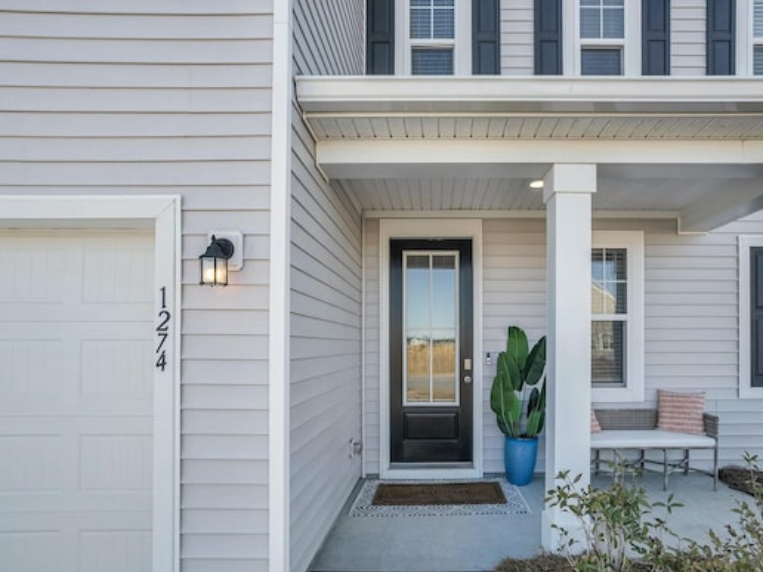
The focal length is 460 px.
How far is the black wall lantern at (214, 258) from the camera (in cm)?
221.1
